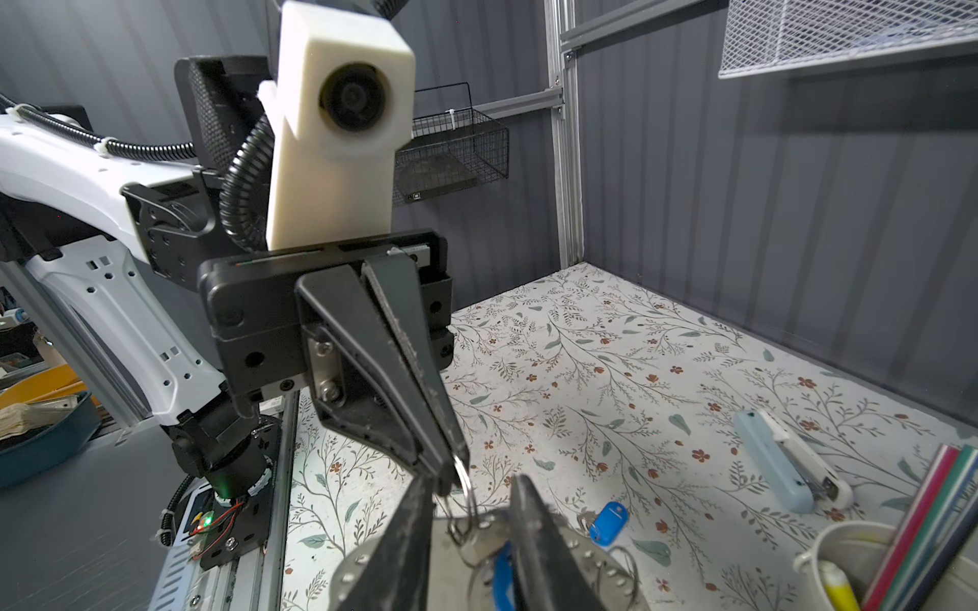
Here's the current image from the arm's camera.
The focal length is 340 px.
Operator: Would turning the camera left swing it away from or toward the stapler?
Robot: away from
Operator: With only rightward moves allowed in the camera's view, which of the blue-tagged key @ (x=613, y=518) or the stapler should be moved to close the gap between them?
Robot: the blue-tagged key
